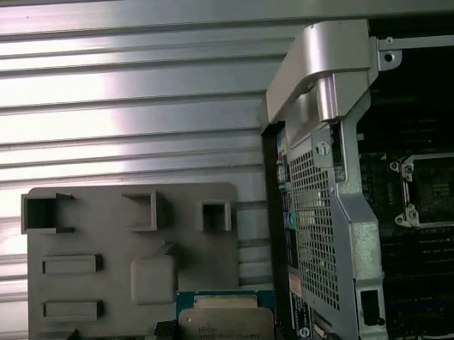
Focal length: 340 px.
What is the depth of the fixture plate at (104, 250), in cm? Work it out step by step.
Actual span: about 21.8 cm
Edges: (28, 287), (238, 276)
Span in the image = sqrt((238 - 28)^2 + (287 - 276)^2) = 210 px
Depth = focal length * actual span / span in the image = 340 * 21.8 / 210 = 35.3 cm
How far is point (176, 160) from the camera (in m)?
0.366
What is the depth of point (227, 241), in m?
0.358
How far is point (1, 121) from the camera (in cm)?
36.5
